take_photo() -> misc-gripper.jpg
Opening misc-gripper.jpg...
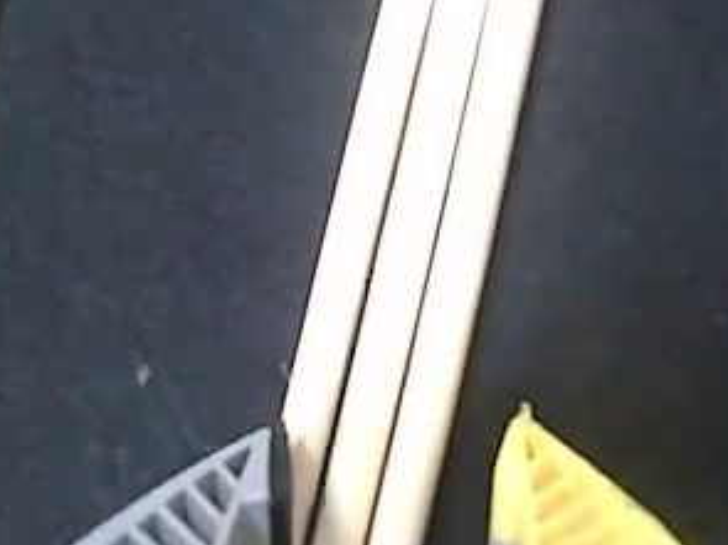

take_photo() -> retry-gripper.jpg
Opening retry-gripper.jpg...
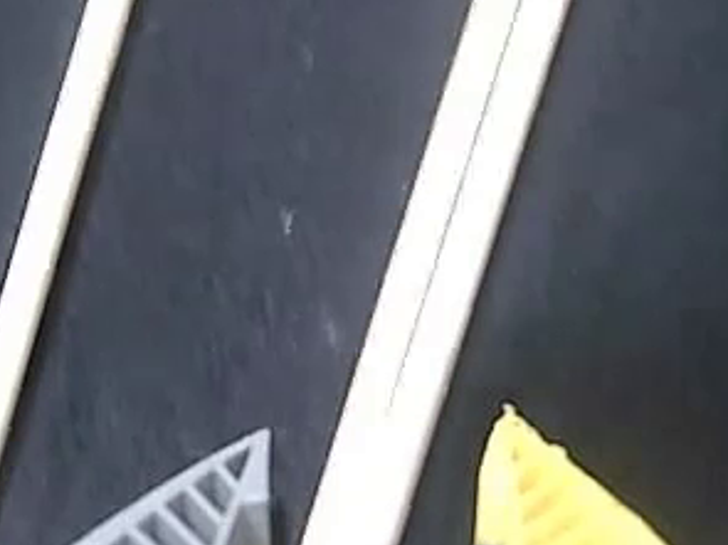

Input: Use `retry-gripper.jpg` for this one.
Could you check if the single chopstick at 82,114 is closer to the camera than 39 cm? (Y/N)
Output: Y
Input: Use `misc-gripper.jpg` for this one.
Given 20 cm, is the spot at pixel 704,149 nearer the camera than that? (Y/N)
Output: Y
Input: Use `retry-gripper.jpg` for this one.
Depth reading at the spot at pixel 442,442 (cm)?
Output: 15.5 cm
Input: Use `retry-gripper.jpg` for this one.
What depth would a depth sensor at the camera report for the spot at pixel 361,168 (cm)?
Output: 15.8 cm
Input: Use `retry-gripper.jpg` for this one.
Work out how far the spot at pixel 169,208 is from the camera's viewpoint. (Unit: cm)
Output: 16.3 cm
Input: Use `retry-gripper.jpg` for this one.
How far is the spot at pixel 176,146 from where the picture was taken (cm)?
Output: 16.3 cm
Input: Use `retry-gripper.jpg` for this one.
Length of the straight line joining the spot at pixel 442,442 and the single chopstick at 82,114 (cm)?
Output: 7.1 cm
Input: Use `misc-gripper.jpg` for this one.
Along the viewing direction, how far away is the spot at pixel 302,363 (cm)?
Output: 15.6 cm
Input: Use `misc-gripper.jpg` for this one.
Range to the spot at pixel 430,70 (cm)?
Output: 15.1 cm
